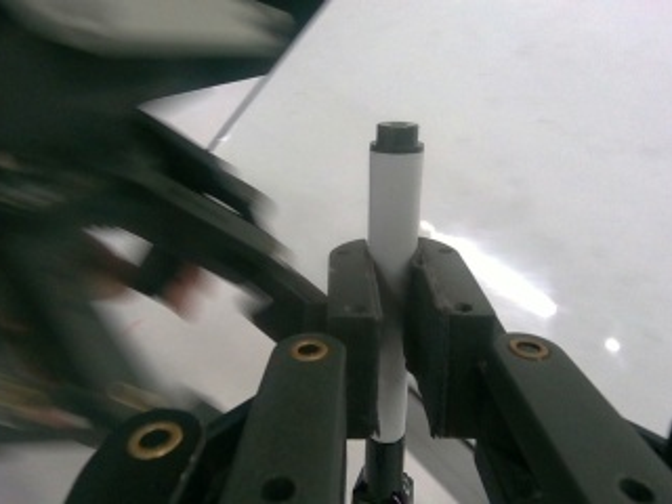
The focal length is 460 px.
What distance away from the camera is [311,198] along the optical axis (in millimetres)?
276

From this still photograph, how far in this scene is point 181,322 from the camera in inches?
10.74

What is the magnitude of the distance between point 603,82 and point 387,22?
142 millimetres

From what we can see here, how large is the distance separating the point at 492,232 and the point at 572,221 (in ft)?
0.12

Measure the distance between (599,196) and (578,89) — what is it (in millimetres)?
61

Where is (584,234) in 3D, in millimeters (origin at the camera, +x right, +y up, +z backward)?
(112, 8, -201)

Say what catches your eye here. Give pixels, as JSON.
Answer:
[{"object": "marker", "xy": [393, 200]}]

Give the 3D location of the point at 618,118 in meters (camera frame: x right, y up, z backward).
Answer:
(0.134, 0.063, -0.211)

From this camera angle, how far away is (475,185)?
23.2 cm

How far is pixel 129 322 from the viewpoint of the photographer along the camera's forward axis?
0.27m

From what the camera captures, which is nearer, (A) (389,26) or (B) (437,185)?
(B) (437,185)

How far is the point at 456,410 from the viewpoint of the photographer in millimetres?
77

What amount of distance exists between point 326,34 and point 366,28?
31 millimetres

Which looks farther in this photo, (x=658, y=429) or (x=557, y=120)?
(x=557, y=120)

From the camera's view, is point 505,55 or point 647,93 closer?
point 647,93

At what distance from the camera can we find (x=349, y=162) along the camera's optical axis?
0.894ft

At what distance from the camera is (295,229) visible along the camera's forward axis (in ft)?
0.90

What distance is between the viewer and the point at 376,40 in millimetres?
296
